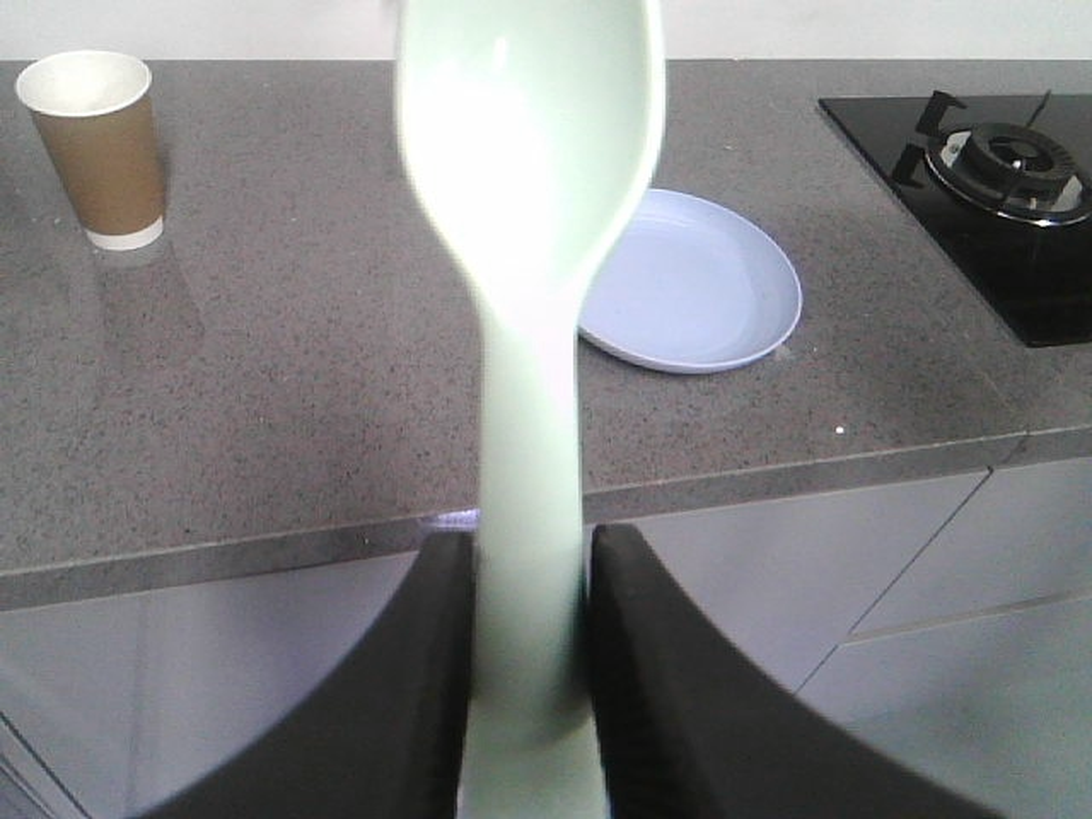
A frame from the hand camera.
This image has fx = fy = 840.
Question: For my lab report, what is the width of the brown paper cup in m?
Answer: 0.075 m.

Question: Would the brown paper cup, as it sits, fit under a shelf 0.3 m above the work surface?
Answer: Yes.

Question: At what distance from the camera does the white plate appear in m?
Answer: 0.715 m.

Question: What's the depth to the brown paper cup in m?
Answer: 0.573 m.

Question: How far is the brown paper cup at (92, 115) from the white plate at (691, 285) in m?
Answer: 0.467 m.

